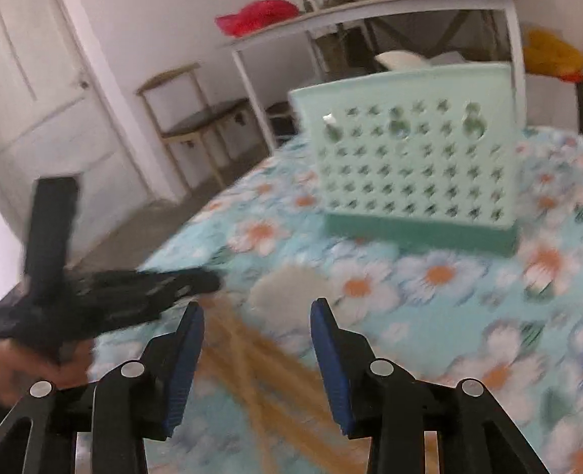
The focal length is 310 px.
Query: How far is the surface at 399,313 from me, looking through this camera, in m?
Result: Its depth is about 0.199 m.
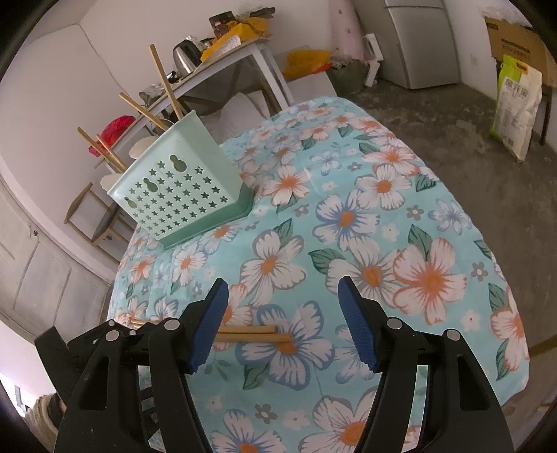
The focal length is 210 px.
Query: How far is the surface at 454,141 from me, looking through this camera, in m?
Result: Its depth is about 0.781 m.
